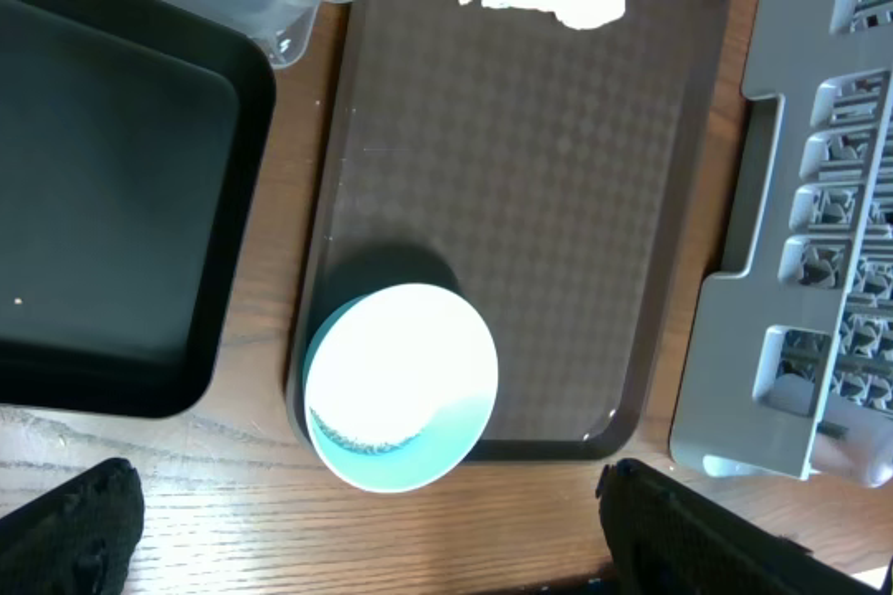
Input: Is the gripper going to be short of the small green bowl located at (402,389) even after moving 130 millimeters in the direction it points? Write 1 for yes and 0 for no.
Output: 1
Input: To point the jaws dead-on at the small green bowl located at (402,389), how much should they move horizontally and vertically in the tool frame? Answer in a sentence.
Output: To center the small green bowl located at (402,389) on the tool axis, the gripper moves 21 millimeters to the right and 127 millimeters down.
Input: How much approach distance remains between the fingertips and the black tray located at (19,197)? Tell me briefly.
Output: Estimated 176 millimeters.
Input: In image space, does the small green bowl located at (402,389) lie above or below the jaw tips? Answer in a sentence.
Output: The small green bowl located at (402,389) appears above the jaw tips in the photo.
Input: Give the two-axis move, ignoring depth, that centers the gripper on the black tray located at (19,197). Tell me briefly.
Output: About 165 millimeters to the left and 4 millimeters up.
